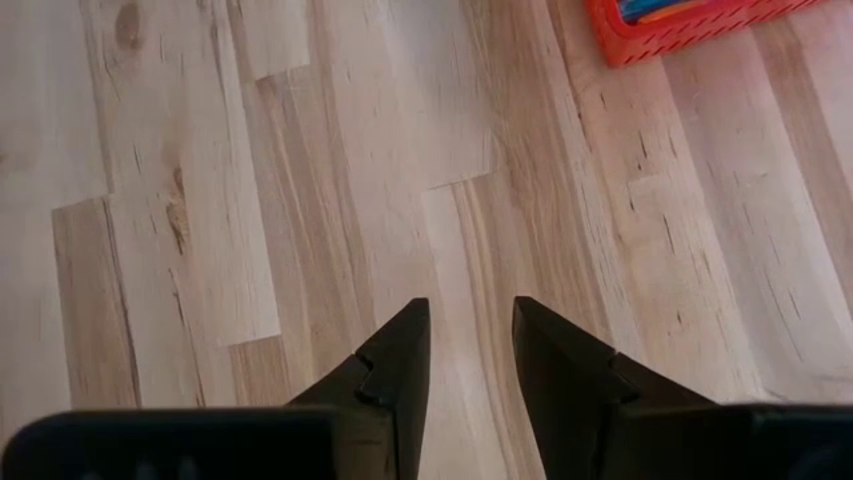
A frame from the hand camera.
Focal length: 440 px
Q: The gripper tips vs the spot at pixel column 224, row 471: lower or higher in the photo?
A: higher
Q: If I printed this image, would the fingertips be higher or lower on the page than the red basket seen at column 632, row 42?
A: lower
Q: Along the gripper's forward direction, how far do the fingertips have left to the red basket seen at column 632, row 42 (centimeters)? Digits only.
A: 10.8
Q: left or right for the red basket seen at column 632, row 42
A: right
